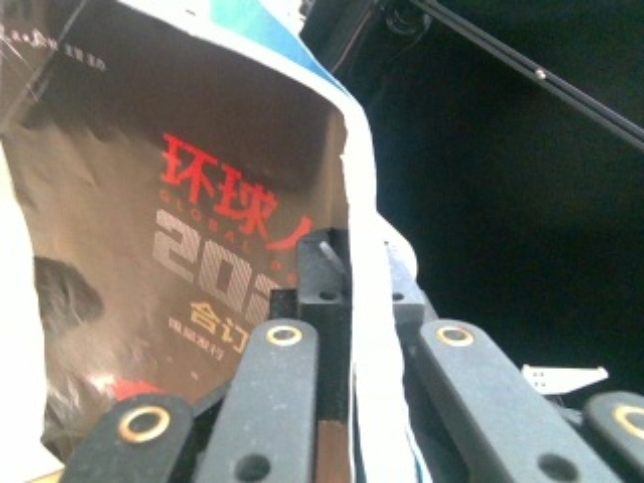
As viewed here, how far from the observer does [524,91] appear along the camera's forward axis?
130.8 cm

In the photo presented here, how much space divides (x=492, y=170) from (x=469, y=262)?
31.2 cm

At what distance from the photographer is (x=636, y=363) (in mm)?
1232

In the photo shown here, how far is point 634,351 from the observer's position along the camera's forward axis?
4.029 feet

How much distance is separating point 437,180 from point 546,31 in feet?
1.746

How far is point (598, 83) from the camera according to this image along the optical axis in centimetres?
116.4

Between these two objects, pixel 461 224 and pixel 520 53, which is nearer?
pixel 520 53

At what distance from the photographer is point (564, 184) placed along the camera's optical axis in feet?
4.180

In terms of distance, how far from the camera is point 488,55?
1.366 metres

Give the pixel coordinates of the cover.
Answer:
(172, 242)

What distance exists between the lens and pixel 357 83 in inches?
66.15

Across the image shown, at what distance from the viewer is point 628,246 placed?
1199mm

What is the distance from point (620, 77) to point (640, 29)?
10.9 cm

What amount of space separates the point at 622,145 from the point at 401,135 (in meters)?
0.698

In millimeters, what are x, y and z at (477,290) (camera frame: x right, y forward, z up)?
(518, 1493, -165)

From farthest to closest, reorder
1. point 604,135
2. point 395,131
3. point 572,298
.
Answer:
point 395,131, point 572,298, point 604,135

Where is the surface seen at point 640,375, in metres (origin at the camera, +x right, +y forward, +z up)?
(0.867, 1.236, -0.365)

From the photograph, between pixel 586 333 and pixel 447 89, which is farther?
pixel 447 89
